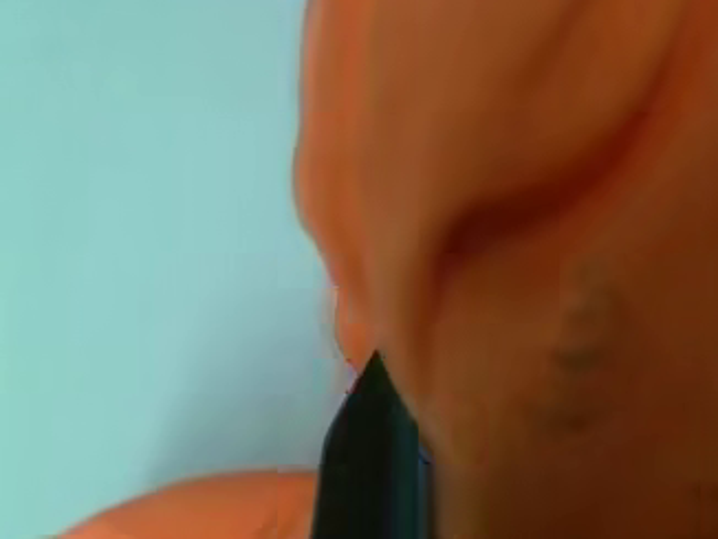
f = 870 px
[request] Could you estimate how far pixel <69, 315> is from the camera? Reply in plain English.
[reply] 252 mm, roughly.
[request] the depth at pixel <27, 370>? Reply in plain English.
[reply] Pixel <27, 370> sits about 251 mm away.
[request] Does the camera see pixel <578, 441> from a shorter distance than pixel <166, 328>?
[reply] yes
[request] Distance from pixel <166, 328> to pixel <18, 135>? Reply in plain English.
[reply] Somewhere around 90 mm.
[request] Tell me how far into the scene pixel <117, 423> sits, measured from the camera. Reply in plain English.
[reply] I'd estimate 236 mm.
